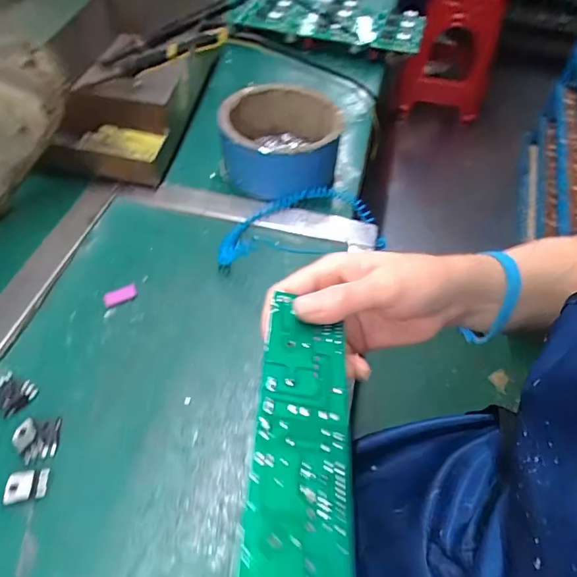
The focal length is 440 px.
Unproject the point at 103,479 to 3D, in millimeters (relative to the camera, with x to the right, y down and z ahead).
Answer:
(-119, 122, 279)

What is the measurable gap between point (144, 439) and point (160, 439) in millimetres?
10

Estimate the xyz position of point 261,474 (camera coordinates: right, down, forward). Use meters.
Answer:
(-0.011, 0.078, 0.182)

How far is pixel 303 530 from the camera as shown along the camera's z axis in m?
0.171

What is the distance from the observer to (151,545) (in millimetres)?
260

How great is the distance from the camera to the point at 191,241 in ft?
1.352

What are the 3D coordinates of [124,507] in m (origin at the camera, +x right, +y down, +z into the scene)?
(-0.101, 0.136, 0.270)

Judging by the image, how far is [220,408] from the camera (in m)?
0.317

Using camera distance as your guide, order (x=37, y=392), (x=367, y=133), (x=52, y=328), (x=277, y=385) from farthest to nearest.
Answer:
(x=367, y=133) → (x=52, y=328) → (x=37, y=392) → (x=277, y=385)

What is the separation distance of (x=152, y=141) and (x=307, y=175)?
0.539 feet

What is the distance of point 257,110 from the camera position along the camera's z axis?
486 mm

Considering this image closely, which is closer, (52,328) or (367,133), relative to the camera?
(52,328)

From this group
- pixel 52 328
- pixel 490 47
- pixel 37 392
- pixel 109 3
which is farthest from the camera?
pixel 490 47

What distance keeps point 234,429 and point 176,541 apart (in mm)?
75

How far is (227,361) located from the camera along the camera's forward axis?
1.108 ft

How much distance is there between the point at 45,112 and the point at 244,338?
25.7 centimetres

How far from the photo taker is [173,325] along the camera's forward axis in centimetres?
35.5

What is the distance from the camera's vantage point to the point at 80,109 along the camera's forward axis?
44.8 centimetres

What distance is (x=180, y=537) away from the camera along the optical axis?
0.868 feet

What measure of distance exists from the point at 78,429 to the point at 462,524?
0.302m

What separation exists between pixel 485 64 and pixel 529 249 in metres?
2.179

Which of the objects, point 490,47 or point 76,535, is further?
point 490,47

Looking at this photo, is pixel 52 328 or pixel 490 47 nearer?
pixel 52 328
